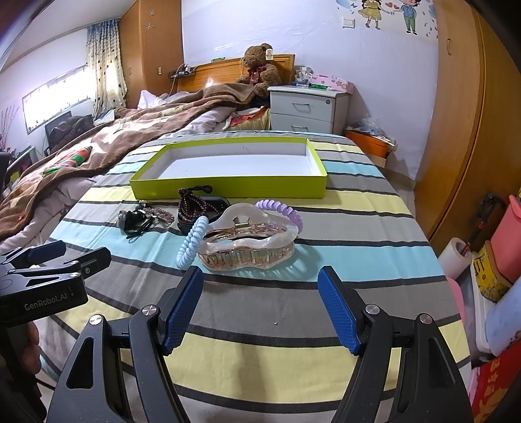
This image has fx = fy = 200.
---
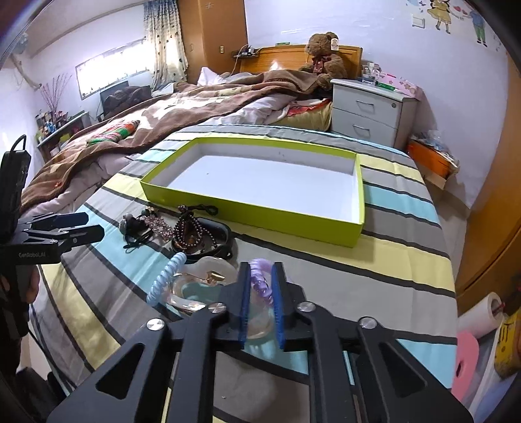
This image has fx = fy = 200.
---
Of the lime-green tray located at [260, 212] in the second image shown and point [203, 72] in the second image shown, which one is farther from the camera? point [203, 72] in the second image shown
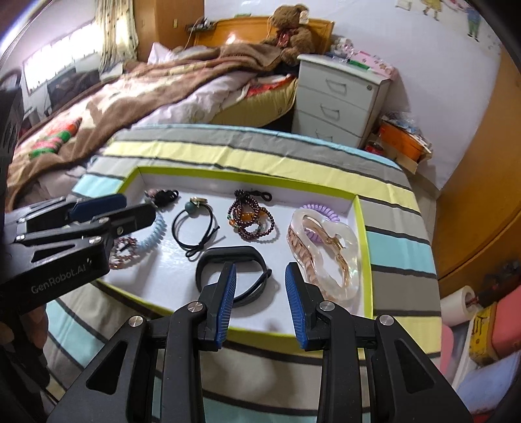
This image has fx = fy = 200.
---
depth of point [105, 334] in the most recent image 12.8 centimeters
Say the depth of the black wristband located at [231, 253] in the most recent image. 17.1 centimeters
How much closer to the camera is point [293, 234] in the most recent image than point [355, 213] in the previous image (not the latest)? 3.6 centimeters
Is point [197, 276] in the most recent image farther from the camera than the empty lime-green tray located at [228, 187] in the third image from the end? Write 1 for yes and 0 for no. 0
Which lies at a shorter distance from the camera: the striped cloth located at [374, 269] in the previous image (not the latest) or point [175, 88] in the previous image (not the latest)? the striped cloth located at [374, 269] in the previous image (not the latest)
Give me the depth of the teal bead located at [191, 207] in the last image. 21.0 centimeters
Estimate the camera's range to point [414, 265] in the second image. 15.6 centimeters
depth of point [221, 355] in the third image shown 13.6 centimeters
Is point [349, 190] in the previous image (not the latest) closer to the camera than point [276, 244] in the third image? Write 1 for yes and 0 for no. 0
